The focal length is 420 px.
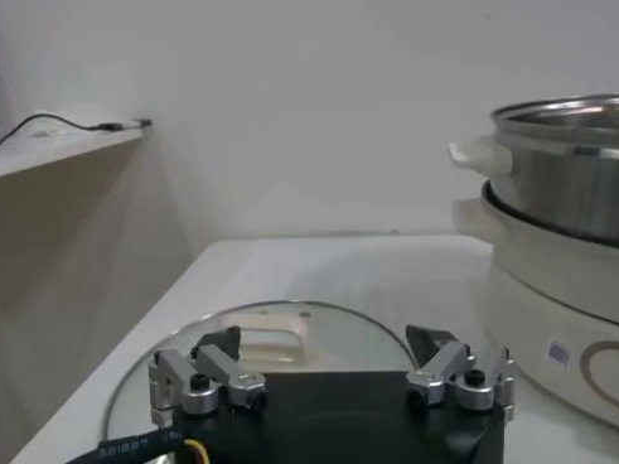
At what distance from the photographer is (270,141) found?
0.696m

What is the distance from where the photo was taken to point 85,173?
0.758 meters

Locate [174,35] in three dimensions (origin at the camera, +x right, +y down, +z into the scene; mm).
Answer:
(-214, -310, 655)

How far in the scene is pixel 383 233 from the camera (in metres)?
0.725

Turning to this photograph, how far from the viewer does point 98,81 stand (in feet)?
2.285

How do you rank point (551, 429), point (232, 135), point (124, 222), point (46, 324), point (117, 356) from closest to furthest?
point (551, 429) → point (117, 356) → point (232, 135) → point (124, 222) → point (46, 324)

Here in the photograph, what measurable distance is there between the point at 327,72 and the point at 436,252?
323mm

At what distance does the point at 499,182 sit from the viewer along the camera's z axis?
0.354 metres

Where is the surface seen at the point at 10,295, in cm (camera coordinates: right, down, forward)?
(-65.6, 14.0, 88.6)

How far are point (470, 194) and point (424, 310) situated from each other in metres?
0.278

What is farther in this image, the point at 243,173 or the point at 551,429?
the point at 243,173

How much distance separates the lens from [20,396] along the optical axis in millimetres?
1000

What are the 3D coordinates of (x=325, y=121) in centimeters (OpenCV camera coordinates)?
(2.6, -17.6, 67.2)

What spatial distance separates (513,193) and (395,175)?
35.8cm

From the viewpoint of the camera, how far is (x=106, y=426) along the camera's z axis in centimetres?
34.6

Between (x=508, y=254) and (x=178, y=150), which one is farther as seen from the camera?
(x=178, y=150)

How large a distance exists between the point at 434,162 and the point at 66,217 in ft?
2.270

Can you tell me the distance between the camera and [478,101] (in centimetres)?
62.9

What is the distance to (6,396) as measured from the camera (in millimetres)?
1008

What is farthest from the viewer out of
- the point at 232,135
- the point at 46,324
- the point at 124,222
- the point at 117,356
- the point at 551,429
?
the point at 46,324

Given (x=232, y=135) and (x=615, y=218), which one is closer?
(x=615, y=218)

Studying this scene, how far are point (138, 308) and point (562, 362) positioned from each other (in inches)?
30.35

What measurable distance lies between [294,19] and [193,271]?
1.352 feet
